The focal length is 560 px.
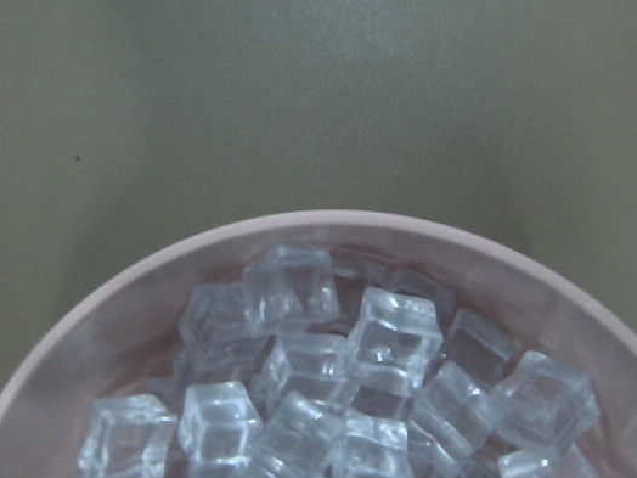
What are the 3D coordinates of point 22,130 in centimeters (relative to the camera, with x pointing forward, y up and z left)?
(24.6, 4.7, 13.0)

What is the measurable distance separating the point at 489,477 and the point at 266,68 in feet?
0.577

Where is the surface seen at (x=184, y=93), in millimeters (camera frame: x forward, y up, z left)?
(240, 63, 58)

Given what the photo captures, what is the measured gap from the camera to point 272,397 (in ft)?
0.578

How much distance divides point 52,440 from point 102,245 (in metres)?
0.096

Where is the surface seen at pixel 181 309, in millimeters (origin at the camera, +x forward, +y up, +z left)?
(181, -23, 44)

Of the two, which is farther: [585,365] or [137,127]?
[137,127]

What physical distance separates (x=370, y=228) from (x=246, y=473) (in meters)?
0.090

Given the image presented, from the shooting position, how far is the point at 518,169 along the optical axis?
0.758ft

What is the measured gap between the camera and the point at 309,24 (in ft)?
0.776

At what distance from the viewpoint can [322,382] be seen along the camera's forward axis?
0.173 meters

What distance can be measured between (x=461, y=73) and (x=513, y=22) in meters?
0.030

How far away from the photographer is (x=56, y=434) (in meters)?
0.169

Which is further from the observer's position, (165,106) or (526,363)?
(165,106)

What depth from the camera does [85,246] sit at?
9.61 inches

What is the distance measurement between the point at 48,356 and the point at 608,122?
0.722 ft

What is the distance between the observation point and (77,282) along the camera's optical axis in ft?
0.802

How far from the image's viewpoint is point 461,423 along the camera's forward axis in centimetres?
17.3

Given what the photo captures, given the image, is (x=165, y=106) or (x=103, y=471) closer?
(x=103, y=471)

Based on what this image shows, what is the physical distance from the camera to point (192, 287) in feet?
0.575

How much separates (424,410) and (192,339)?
0.249 ft
